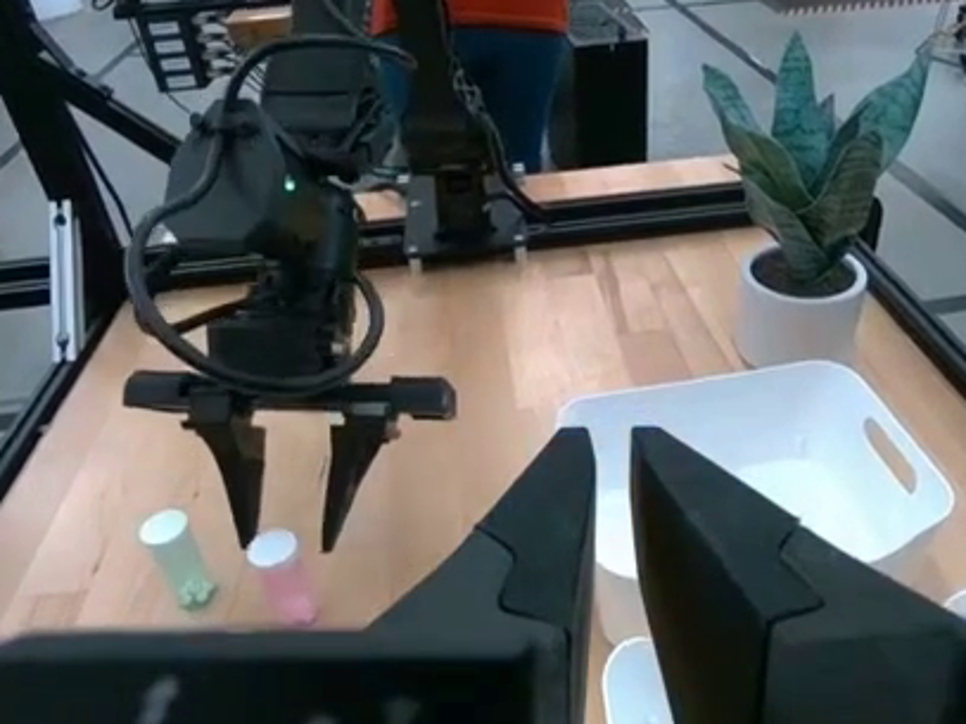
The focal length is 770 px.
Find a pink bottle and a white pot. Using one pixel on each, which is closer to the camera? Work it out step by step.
Pink bottle: pixel (274, 554), depth ≈ 41.6 cm
White pot: pixel (791, 328), depth ≈ 58.4 cm
Compare the depths: 41.6 < 58.4
Closer to the camera: pink bottle
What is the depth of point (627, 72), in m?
2.499
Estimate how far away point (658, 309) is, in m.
0.697
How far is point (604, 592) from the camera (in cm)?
39.9
